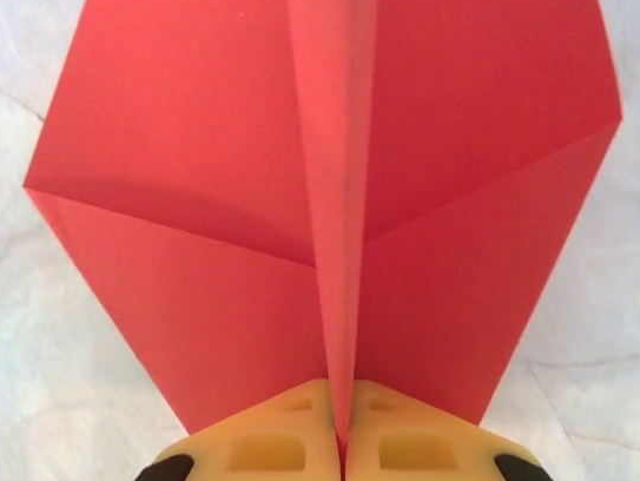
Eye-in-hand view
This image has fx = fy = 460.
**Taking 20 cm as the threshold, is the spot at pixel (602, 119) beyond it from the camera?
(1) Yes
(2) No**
2

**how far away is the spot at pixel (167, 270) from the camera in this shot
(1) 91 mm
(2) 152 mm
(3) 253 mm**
1

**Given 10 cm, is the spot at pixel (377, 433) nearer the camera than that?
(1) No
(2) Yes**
2

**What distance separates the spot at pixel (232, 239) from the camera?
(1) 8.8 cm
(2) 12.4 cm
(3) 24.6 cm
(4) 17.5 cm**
1

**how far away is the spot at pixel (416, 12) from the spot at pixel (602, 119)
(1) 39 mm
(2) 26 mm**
1

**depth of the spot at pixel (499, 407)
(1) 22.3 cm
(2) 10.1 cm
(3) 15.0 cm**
2

